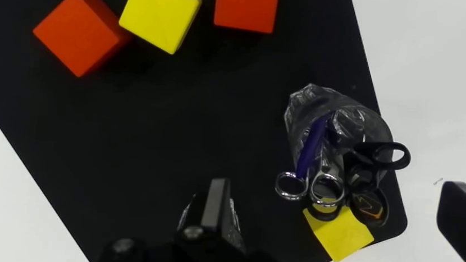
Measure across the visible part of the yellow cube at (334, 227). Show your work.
True size ≈ 4.5 cm
Edges: (317, 239), (353, 215)
Apparent size = sqrt((353 - 317)^2 + (239 - 215)^2) = 43 px
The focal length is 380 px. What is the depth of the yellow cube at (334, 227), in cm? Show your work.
Depth = focal length * true size / apparent size = 380 * 4.5 / 43 = 39.8 cm
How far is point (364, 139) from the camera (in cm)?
31.0
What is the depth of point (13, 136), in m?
0.39
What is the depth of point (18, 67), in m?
0.37
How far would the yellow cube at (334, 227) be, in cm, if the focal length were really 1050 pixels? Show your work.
Depth = focal length * true size / apparent size = 1050 * 4.5 / 43 = 109.9 cm
